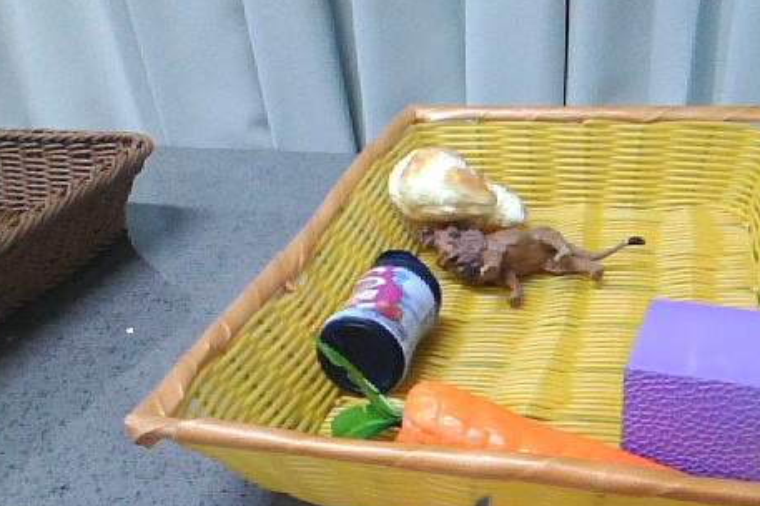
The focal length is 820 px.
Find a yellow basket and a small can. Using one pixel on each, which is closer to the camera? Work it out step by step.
Yellow basket: pixel (732, 195), depth ≈ 57.6 cm
Small can: pixel (378, 332), depth ≈ 39.8 cm
Compare the depths: 39.8 < 57.6
Closer: small can
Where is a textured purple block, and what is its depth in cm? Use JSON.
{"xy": [707, 373], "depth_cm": 31.4}
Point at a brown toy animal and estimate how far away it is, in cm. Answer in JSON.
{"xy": [484, 258], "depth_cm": 49.4}
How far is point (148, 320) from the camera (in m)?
0.52
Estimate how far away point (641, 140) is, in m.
0.58
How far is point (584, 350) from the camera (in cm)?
45.5
